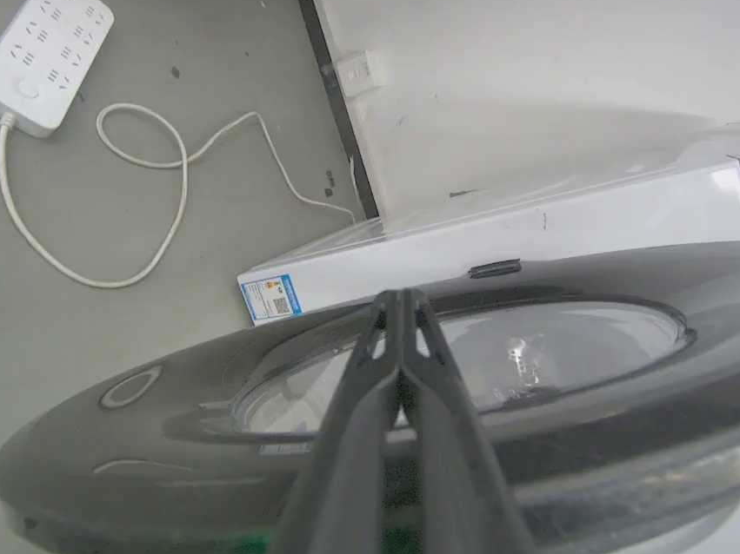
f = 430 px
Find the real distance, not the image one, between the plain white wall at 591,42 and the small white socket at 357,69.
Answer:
~22.9 in
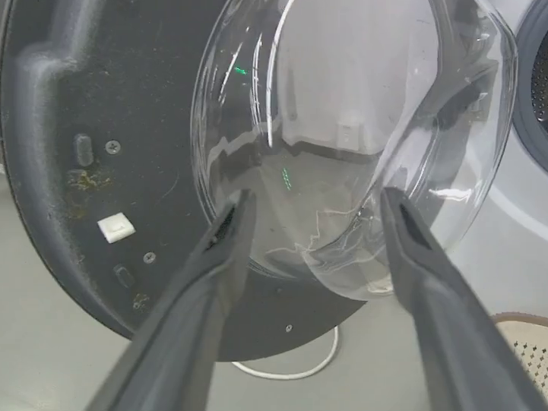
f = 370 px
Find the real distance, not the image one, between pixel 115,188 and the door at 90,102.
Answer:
~1.9 in
